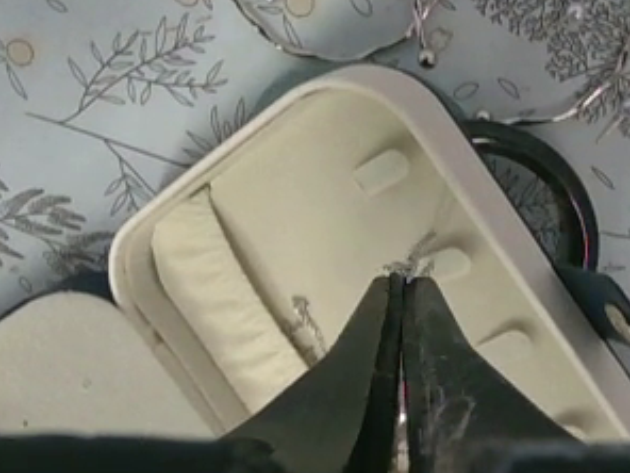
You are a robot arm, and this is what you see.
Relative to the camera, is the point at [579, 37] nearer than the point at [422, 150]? no
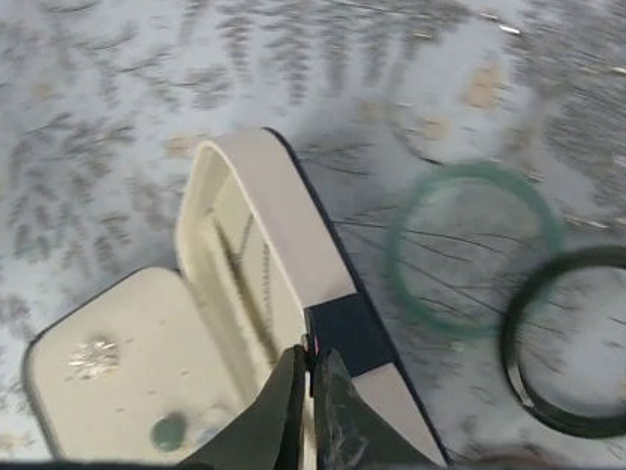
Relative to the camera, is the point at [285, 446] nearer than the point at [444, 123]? yes
